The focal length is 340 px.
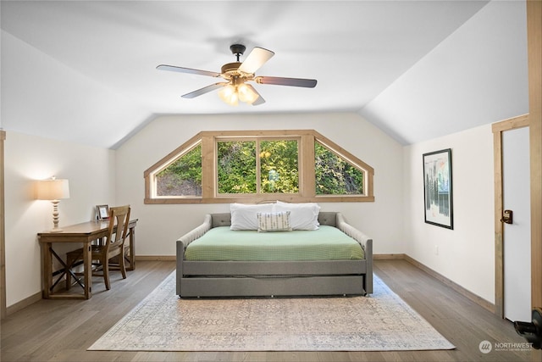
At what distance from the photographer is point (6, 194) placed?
3.42 m

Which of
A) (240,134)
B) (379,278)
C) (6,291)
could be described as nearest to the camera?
(6,291)

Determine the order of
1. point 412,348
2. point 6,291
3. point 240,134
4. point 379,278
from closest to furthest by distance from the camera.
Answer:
point 412,348
point 6,291
point 379,278
point 240,134

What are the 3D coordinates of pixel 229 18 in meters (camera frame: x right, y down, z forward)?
(-0.30, -1.16, 2.43)

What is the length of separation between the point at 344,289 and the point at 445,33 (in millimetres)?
2679

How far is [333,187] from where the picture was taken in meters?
5.84

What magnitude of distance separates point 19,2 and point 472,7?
9.79 feet

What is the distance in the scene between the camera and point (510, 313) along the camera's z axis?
3.06 m

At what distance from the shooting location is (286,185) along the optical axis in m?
5.86

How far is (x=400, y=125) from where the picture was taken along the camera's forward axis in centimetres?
502

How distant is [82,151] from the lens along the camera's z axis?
15.9 ft

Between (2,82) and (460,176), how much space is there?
185 inches

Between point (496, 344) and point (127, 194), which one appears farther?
point (127, 194)

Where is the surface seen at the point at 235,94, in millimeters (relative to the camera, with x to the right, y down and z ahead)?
(-318, -782, 3076)

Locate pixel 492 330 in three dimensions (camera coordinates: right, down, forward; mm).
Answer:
(1891, 1273, 2900)

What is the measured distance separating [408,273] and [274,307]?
7.49 feet

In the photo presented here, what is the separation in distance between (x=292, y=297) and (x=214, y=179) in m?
2.65

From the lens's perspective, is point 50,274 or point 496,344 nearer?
point 496,344

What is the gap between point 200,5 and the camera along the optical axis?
225cm

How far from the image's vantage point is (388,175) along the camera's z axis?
5738 millimetres

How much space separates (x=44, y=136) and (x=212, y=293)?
106 inches

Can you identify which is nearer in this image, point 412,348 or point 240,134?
point 412,348

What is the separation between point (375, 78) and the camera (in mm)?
3877
